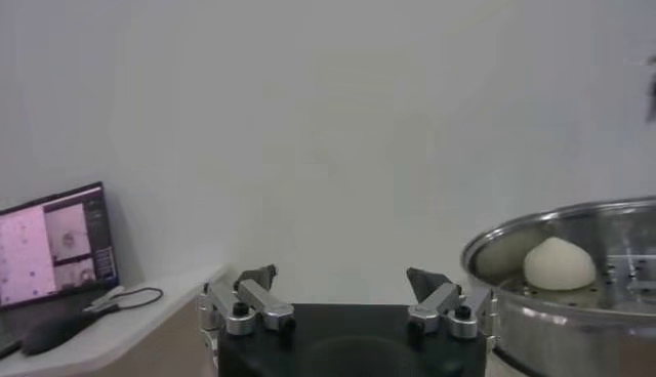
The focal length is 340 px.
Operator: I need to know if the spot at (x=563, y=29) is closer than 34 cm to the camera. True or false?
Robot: False.
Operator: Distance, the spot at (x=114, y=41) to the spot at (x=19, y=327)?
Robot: 62.9 cm.
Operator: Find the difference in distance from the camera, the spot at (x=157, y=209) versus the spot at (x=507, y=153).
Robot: 14.8 cm.
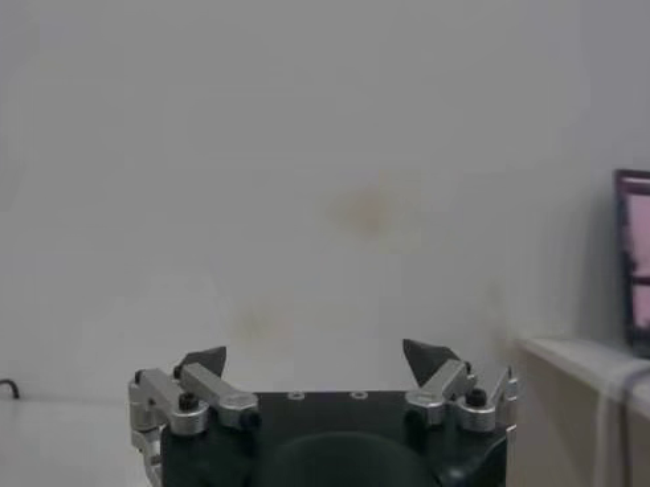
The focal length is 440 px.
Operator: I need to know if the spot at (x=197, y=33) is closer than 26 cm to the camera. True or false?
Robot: False.
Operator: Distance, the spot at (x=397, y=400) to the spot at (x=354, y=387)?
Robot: 52.8 cm.
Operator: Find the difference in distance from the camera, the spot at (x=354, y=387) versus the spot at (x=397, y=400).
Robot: 50.3 cm.
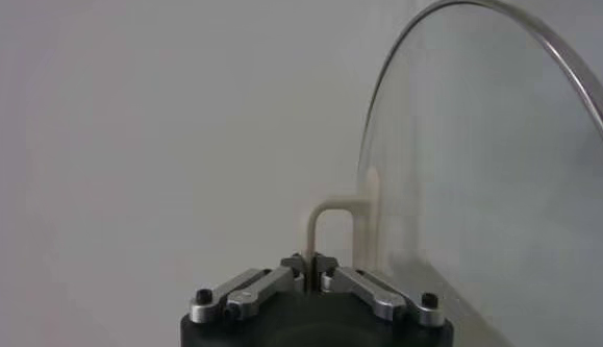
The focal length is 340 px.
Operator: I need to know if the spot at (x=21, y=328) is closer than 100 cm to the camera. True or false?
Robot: True.
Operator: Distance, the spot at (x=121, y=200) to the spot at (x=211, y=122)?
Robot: 19.3 cm.
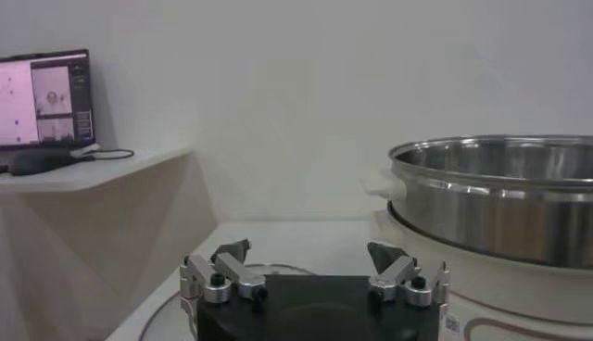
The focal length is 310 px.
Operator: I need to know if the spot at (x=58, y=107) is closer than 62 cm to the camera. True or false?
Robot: False.
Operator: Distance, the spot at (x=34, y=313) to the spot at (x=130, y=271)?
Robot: 41.8 cm.
